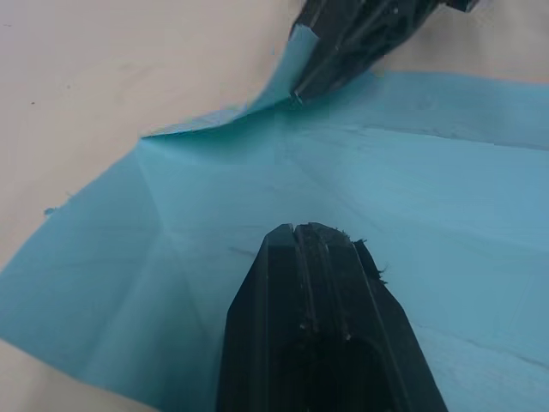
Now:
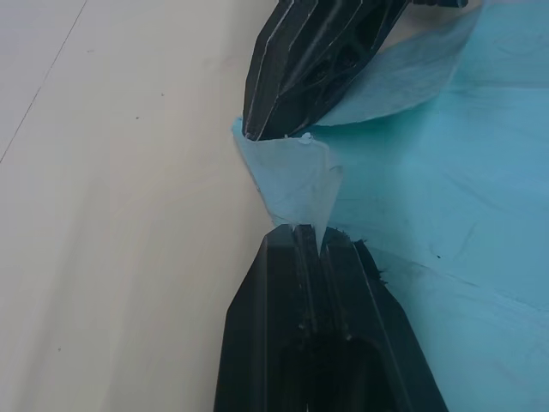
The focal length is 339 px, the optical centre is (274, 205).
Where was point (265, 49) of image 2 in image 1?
moved
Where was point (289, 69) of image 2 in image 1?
moved
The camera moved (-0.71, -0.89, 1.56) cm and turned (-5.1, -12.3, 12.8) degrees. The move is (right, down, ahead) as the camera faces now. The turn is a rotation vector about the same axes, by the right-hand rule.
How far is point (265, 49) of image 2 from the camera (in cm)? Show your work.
Match in image 1: it moved, so can't triangulate
Depth ≈ 10.0 cm
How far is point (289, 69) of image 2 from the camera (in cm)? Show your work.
Match in image 1: it moved, so can't triangulate
Depth ≈ 9.8 cm
